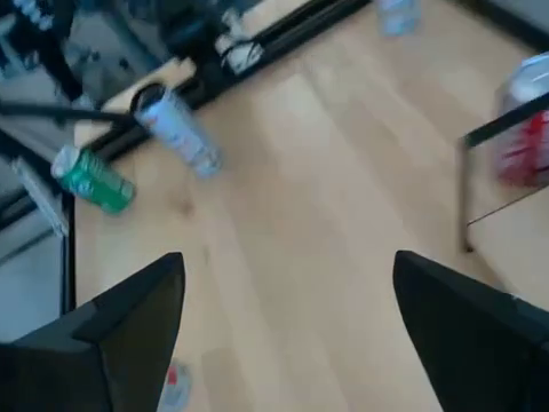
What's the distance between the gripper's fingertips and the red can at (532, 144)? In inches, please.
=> approximately 13.2 inches
